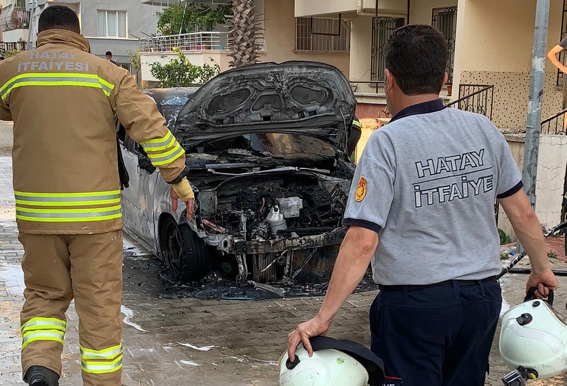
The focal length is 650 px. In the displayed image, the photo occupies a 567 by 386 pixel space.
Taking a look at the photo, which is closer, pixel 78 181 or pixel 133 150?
pixel 78 181

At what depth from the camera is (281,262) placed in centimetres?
588

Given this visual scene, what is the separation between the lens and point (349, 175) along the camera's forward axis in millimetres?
6609

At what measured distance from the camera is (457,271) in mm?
2387

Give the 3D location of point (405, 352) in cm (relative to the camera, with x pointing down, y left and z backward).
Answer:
(59, -45, -241)

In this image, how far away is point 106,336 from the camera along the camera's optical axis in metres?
3.37

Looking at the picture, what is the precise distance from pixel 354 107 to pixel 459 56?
18.5 ft

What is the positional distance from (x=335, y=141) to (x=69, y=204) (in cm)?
384

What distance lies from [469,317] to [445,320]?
0.40ft

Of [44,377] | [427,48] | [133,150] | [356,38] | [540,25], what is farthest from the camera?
[356,38]

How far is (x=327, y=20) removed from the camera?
71.1 ft

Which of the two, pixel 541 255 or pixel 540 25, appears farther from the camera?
pixel 540 25

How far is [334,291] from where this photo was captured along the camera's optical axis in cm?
236

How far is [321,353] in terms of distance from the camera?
2371 millimetres

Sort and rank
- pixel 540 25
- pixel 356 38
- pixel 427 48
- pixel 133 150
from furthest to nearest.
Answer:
pixel 356 38
pixel 133 150
pixel 540 25
pixel 427 48

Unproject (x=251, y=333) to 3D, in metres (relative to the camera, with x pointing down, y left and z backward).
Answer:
(1.06, 0.24, -4.90)

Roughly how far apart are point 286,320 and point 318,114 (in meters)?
2.14

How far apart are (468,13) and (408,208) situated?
981 cm

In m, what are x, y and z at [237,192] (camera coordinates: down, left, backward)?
(0.00, 0.44, -6.24)

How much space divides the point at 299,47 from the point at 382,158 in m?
19.8

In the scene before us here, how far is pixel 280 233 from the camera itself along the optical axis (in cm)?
589

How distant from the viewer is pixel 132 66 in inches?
1259

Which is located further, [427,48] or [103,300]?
[103,300]
